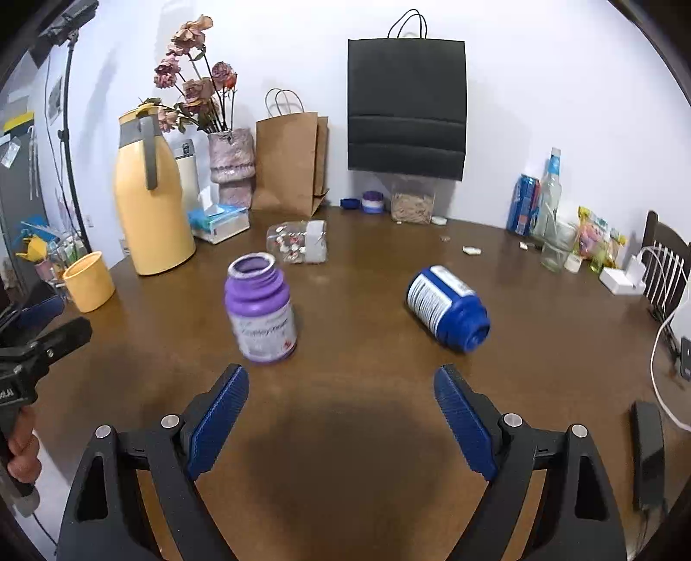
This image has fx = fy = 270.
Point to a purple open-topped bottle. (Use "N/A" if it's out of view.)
[260, 307]
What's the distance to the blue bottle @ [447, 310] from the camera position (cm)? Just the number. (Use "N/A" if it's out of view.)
24.6
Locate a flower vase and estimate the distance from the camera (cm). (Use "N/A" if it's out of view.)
[231, 166], 59.7 centimetres
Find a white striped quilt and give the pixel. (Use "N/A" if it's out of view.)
N/A
